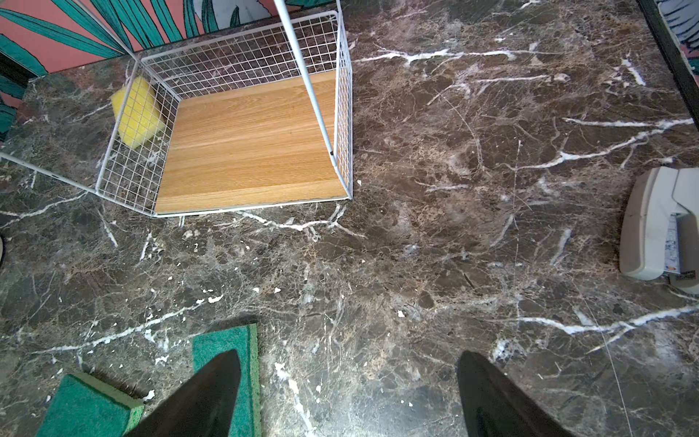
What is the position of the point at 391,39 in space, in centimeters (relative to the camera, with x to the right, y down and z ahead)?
(7.0, -26.7, 37.8)

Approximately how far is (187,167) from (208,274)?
0.525ft

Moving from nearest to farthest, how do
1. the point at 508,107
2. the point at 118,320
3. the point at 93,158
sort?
the point at 508,107
the point at 118,320
the point at 93,158

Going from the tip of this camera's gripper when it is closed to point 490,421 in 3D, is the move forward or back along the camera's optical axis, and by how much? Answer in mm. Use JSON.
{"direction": "back", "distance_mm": 19}

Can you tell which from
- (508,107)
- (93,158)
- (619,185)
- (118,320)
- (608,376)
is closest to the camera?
(608,376)

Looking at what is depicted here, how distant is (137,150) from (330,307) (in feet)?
1.398

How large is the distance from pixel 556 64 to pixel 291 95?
0.356 meters

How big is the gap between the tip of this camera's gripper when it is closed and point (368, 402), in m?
0.199

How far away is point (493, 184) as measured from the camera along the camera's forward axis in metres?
0.288

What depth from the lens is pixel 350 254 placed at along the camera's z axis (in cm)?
29.9

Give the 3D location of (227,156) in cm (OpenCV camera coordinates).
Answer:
(-17.6, -9.4, 36.3)

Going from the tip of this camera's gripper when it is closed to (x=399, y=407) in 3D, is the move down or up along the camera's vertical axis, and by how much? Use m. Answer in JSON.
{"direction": "down", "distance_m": 0.120}

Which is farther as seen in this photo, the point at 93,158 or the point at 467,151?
the point at 93,158

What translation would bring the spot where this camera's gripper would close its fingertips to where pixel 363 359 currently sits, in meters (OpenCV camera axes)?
(0.018, 0.085, 0.169)

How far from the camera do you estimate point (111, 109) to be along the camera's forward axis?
468 millimetres

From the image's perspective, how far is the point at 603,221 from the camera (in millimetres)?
255

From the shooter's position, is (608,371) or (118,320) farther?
(118,320)

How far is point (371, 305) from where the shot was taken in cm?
27.8

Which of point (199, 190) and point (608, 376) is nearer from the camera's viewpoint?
point (608, 376)

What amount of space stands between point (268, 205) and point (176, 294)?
166mm

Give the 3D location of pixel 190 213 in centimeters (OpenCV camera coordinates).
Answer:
(-22.7, -1.5, 35.8)

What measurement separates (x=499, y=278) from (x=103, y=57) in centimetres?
86.5

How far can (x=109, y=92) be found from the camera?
484mm

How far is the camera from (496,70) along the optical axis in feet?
1.074

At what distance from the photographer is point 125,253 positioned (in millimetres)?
368

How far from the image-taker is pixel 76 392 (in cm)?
29.8

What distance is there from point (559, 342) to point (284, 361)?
281mm
